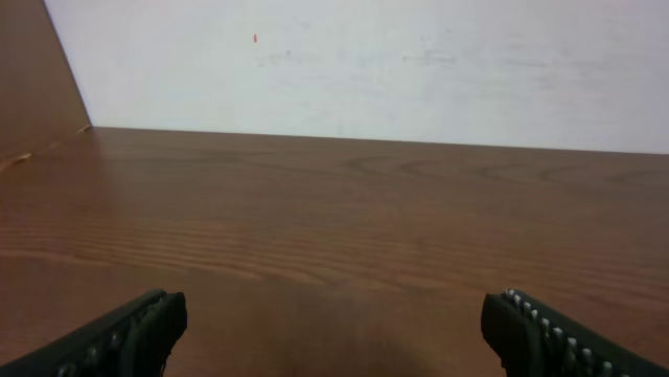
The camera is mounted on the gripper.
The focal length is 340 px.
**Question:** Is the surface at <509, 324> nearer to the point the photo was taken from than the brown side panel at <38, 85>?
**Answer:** Yep

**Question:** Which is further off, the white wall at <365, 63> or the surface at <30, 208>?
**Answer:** The white wall at <365, 63>

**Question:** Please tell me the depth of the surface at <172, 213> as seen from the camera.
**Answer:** 16.5 inches

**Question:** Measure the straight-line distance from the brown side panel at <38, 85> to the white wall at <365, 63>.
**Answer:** 21.4 inches

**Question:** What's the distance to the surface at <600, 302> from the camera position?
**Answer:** 12.1 inches

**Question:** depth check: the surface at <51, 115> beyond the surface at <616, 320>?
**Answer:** Yep

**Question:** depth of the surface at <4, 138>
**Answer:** 20.0 inches

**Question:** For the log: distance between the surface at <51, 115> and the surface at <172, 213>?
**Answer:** 14.6 inches

